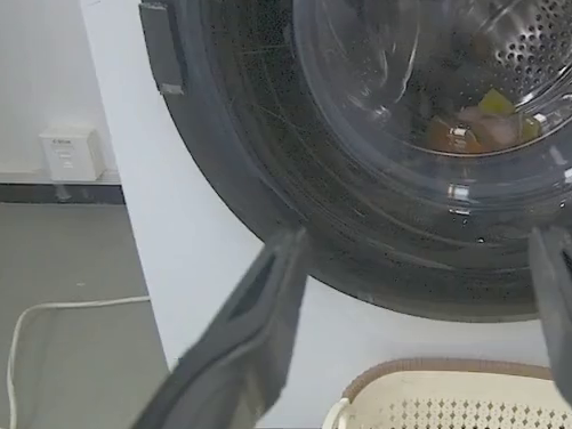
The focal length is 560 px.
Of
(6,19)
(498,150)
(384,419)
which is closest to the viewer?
(498,150)

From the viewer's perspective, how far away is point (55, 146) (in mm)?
1166

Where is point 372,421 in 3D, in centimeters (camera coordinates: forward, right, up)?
(56.8, 8.8, -21.3)

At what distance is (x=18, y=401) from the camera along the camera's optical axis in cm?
80.3

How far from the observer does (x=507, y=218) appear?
1.494 feet

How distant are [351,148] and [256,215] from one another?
9.6 cm

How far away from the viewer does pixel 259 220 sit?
0.469 metres

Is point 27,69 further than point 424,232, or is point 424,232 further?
point 27,69

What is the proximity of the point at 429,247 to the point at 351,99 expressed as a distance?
0.141 meters

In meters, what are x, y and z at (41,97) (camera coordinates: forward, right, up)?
(1.140, -0.433, 0.213)

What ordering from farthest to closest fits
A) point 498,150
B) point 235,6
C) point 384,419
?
point 384,419
point 498,150
point 235,6

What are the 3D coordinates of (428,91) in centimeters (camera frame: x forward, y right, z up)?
(46.2, 11.9, 10.4)

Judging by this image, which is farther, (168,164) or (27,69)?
(27,69)

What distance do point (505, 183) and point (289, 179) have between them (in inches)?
7.69

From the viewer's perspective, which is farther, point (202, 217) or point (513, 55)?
point (202, 217)

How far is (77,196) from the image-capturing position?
1.237 m

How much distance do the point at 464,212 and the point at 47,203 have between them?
3.290 feet

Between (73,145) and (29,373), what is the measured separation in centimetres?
46.5

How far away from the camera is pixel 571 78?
1.404 ft

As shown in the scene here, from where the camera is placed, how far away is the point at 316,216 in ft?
1.511

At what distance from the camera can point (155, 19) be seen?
402 millimetres

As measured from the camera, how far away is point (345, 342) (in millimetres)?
575

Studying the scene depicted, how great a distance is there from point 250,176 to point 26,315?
64.1cm
